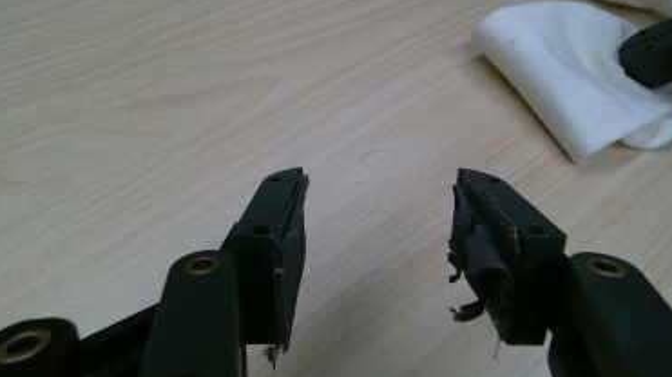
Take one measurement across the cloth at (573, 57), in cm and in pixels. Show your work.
Actual size ≈ 9.1 cm
Endpoints: (529, 4), (648, 148)
Size in pixels = √((648 - 529)² + (148 - 4)²) = 187 px
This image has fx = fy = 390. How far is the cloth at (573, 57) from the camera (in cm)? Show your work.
Depth = focal length · actual size / size in pixels = 390 · 9.1 / 187 = 19.0 cm
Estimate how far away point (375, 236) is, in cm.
14.6
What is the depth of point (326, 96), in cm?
18.2
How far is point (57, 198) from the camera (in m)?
0.144
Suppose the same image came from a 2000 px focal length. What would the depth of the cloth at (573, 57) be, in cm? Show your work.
Depth = focal length · actual size / size in pixels = 2000 · 9.1 / 187 = 97.3 cm
